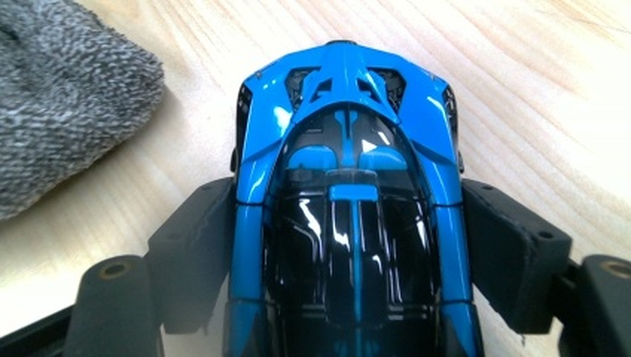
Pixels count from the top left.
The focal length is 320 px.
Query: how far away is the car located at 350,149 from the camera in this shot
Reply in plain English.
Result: In camera coordinates, the car located at 350,149 has a depth of 8.1 centimeters.
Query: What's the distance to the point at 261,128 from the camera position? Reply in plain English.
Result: The distance from the camera to the point at 261,128 is 8.4 centimeters.
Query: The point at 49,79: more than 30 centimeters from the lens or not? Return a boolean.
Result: False
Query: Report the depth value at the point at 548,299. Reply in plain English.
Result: The estimated depth of the point at 548,299 from the camera is 6.3 centimeters.
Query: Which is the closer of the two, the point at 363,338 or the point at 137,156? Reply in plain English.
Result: Of the point at 363,338 and the point at 137,156, the shallower in depth is the point at 363,338.
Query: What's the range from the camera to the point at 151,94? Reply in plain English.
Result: The range from the camera to the point at 151,94 is 10.8 centimeters.
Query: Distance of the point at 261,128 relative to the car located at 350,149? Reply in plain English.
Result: The segment joining the car located at 350,149 and the point at 261,128 has a length of 2.4 centimeters.
